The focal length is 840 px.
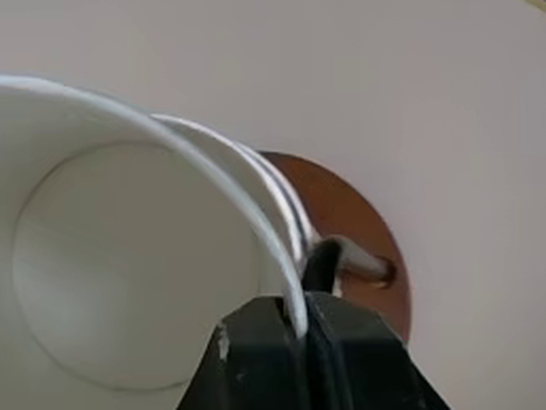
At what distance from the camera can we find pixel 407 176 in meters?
0.269

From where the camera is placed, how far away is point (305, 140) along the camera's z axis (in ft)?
0.905

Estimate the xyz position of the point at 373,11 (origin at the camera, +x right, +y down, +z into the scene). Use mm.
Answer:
(32, -62, 277)

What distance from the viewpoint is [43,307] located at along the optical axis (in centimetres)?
15.7

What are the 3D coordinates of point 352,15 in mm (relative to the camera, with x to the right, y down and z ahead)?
(25, -61, 278)

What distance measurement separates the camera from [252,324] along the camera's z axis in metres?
0.083

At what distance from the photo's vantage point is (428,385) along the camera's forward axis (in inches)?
2.87

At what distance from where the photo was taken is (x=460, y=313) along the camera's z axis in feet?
0.857

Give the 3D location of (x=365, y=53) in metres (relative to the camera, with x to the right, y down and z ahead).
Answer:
(0.029, -0.049, 0.276)

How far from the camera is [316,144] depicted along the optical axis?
10.84 inches

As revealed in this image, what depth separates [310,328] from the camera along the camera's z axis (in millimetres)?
82

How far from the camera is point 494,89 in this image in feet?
0.878
